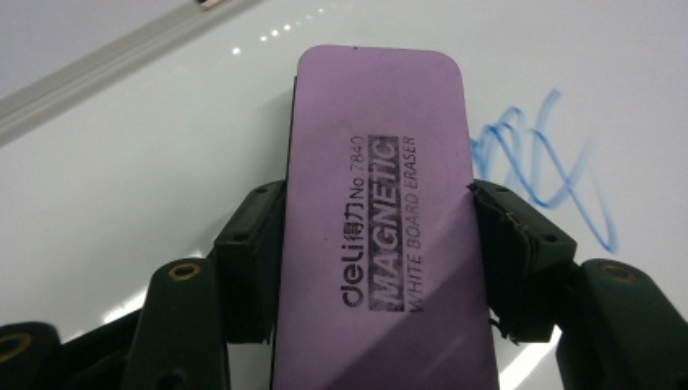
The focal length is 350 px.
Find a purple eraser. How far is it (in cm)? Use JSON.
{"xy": [383, 327], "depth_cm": 7.6}
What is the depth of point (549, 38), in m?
0.153
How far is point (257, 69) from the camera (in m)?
0.141
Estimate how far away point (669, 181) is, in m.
0.131
